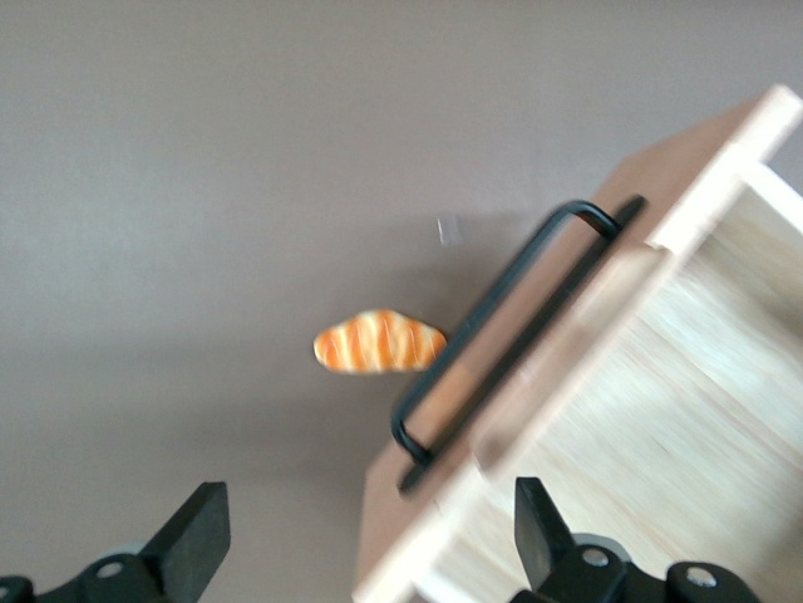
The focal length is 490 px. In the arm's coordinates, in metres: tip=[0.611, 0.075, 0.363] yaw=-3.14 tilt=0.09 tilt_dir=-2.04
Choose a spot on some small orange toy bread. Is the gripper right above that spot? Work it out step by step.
Small orange toy bread: at (374, 342)
Where the gripper would land: (378, 331)
Error right in the picture: about -0.004 m
Error up in the picture: about -0.010 m
Picture right, in the arm's axes = (cos(yaw), sin(yaw)) = (cos(-3.14), sin(-3.14)) = (-1.000, -0.002)
Picture up, in the arm's axes = (-sin(yaw), cos(yaw)) = (0.002, -1.000)
Move = error right * picture right + error up * picture up = -0.004 * (-1.000, -0.002) + (-0.010) * (0.002, -1.000) = (0.004, 0.010) m
Target = tip + move = (0.611, 0.075) + (0.004, 0.010) = (0.615, 0.085) m
Length of the move = sqrt(0.004^2 + 0.010^2) = 0.011 m
Lined up (within 0.02 m)? 0.011 < 0.02, so yes
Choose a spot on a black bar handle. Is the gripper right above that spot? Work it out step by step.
Black bar handle: at (609, 226)
Where the gripper would land: (378, 331)
Error right in the picture: about 0.124 m
Error up in the picture: about 0.086 m
Picture right, in the arm's axes = (cos(yaw), sin(yaw)) = (cos(-3.14), sin(-3.14)) = (-1.000, -0.002)
Picture up, in the arm's axes = (-sin(yaw), cos(yaw)) = (0.002, -1.000)
Move = error right * picture right + error up * picture up = 0.124 * (-1.000, -0.002) + 0.086 * (0.002, -1.000) = (-0.124, -0.086) m
Target = tip + move = (0.611, 0.075) + (-0.124, -0.086) = (0.487, -0.011) m
Length of the move = sqrt((-0.124)^2 + (-0.086)^2) = 0.151 m
Lined up (within 0.02 m)? 0.151 >= 0.02, so no
